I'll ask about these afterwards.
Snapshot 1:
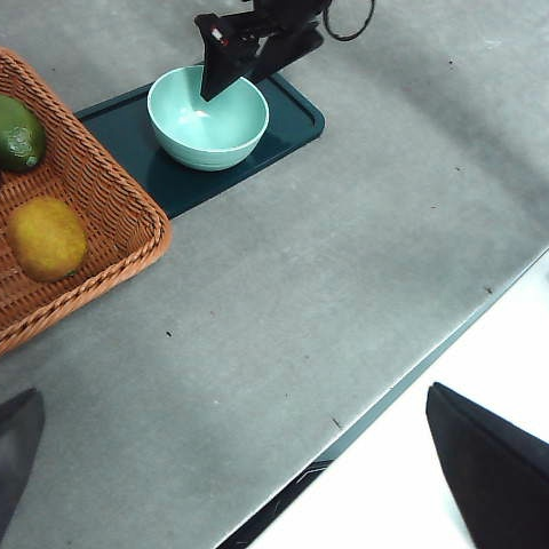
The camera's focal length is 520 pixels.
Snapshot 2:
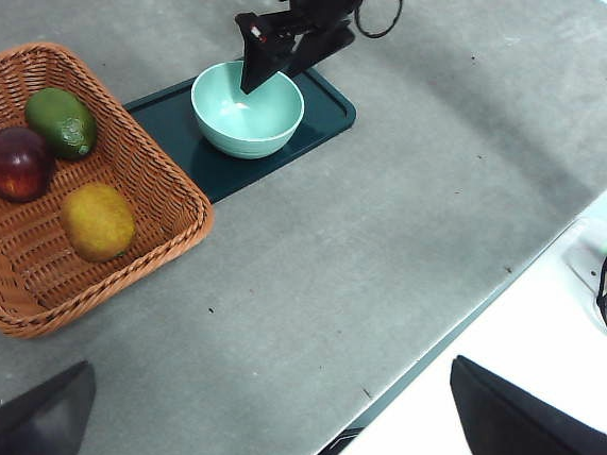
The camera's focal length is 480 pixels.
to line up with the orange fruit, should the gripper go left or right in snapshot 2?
left
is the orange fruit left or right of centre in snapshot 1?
left
